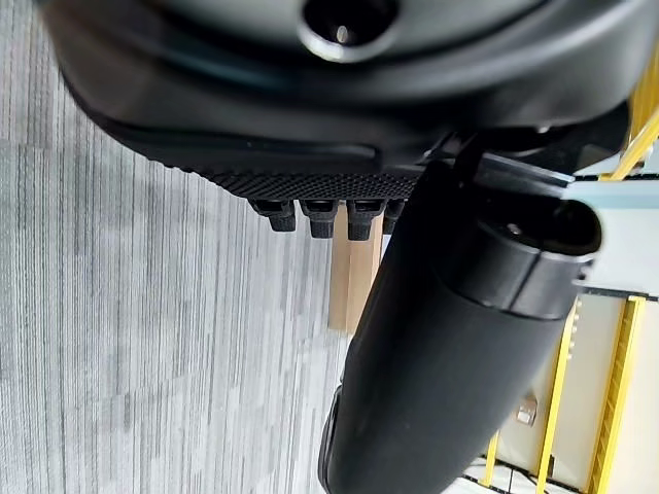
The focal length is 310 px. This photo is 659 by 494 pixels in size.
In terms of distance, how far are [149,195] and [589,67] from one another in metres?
0.83

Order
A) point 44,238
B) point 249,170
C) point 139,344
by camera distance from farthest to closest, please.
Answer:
point 139,344, point 44,238, point 249,170

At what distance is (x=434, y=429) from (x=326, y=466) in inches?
1.50

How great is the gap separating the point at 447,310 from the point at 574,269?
0.059ft

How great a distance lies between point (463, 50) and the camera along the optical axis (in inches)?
1.47

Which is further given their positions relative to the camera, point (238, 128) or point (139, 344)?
point (139, 344)

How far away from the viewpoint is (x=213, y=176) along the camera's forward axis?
7.7 centimetres

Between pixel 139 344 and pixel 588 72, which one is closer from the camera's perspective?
pixel 588 72

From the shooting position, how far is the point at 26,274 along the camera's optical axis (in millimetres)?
559

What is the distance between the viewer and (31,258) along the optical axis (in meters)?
0.56

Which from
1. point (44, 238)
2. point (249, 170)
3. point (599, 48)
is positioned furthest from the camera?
point (44, 238)

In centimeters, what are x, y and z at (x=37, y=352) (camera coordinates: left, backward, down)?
(58.5, -58.8, 17.6)

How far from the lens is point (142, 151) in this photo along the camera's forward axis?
0.191 ft

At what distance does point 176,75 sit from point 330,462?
0.276 ft

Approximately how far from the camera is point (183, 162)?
0.196 feet

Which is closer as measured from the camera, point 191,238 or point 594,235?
point 594,235

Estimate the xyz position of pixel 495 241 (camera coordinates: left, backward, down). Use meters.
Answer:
(-0.021, -0.043, -0.003)

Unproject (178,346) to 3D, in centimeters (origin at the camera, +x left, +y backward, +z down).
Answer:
(43.8, -82.3, 22.8)

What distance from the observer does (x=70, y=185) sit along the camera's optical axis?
589mm

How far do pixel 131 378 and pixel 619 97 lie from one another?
929 millimetres

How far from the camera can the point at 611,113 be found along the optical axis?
0.147 feet

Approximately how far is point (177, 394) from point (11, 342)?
38.7 cm

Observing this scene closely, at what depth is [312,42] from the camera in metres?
0.04
